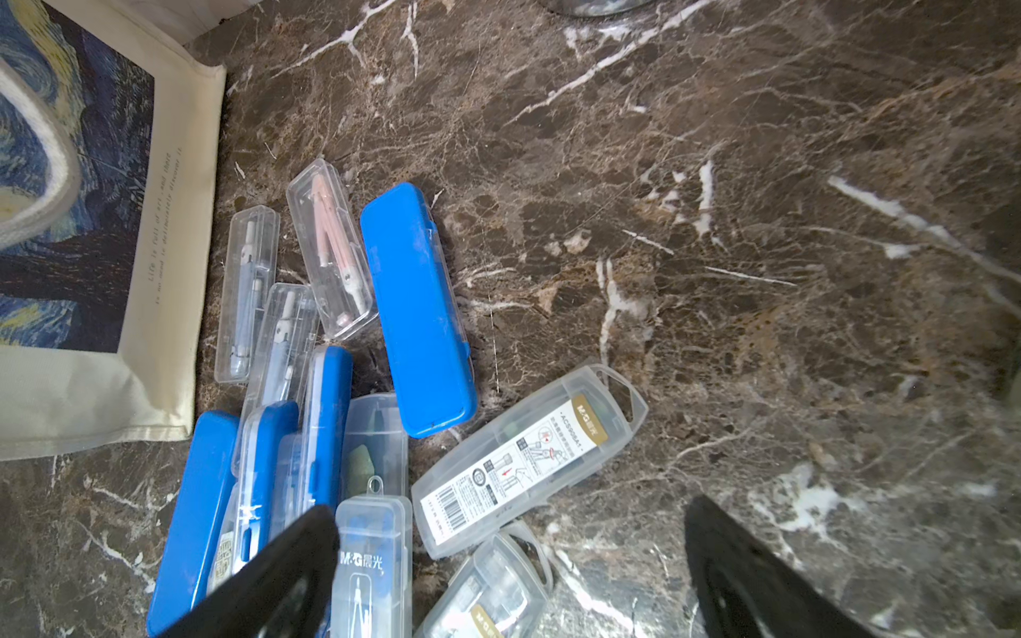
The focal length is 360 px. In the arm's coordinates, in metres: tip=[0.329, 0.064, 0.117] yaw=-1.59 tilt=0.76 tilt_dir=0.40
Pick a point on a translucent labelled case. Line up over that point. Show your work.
Translucent labelled case: at (250, 267)
Where the gripper would land: (574, 466)
Gap right in the picture ≈ -0.272 m
Gap up in the picture ≈ 0.130 m
Picture right, in the arm's axes = (cos(yaw), sin(yaw)) = (cos(-1.59), sin(-1.59)) = (-0.019, -1.000)
Picture up, in the arm's axes = (-sin(yaw), cos(yaw)) = (1.000, -0.019)
Move = gap right × picture right + gap up × picture up = -0.272 × (-0.019, -1.000) + 0.130 × (1.000, -0.019) = (0.135, 0.270) m
Goal = tip + move = (0.329, 0.064) + (0.135, 0.270) = (0.464, 0.334) m
Distance to move = √(0.135² + 0.270²) = 0.302 m
Already lined up (within 0.02 m)? 0.302 ≥ 0.02, so no
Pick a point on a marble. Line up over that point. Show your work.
Marble: at (721, 187)
Where the gripper would land: (574, 466)
Gap right in the picture ≈ 0.078 m
Gap up in the picture ≈ 0.134 m
Picture right, in the arm's axes = (cos(yaw), sin(yaw)) = (cos(-1.59), sin(-1.59)) = (-0.019, -1.000)
Picture up, in the arm's axes = (-sin(yaw), cos(yaw)) = (1.000, -0.019)
Move = gap right × picture right + gap up × picture up = 0.078 × (-0.019, -1.000) + 0.134 × (1.000, -0.019) = (0.133, -0.081) m
Goal = tip + move = (0.329, 0.064) + (0.133, -0.081) = (0.462, -0.017) m
Distance to move = √(0.133² + (-0.081)²) = 0.156 m
Already lined up (within 0.02 m)? 0.156 ≥ 0.02, so no
